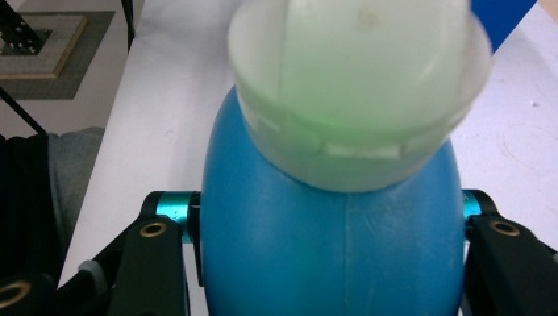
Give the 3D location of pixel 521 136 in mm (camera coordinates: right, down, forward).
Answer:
(218, -19, 254)

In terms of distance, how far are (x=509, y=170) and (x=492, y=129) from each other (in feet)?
0.140

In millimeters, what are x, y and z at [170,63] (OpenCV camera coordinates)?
(-118, -102, 310)

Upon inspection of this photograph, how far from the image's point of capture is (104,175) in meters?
0.240

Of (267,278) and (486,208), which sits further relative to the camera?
(486,208)

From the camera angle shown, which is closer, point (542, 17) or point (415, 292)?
point (415, 292)

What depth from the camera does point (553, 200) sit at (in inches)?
8.76

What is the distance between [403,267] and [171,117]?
0.254 metres

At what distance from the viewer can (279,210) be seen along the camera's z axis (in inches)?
2.49

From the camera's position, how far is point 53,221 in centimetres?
32.6

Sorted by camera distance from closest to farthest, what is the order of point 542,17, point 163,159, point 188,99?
1. point 163,159
2. point 188,99
3. point 542,17

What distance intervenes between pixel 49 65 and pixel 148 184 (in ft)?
4.630

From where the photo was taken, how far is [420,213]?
0.215 feet

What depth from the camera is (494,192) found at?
0.226 m

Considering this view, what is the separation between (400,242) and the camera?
0.204 ft

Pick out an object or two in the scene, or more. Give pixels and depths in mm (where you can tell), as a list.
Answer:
- bottle (329,224): 62 mm
- cap (355,86)

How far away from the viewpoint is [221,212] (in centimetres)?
6.8

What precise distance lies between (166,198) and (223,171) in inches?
1.11
